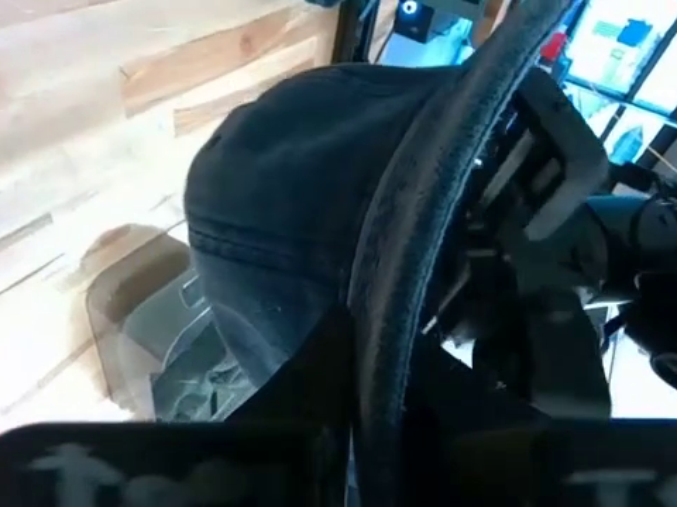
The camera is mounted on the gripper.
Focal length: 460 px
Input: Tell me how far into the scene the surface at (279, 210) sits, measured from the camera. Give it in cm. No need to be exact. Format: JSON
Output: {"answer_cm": 12}
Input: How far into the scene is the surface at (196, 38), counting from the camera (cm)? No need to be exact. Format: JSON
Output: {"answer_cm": 38}
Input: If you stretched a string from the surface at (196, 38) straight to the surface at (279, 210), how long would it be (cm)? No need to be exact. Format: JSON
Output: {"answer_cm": 33}
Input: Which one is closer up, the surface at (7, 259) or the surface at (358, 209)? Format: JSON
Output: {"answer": "surface at (358, 209)"}
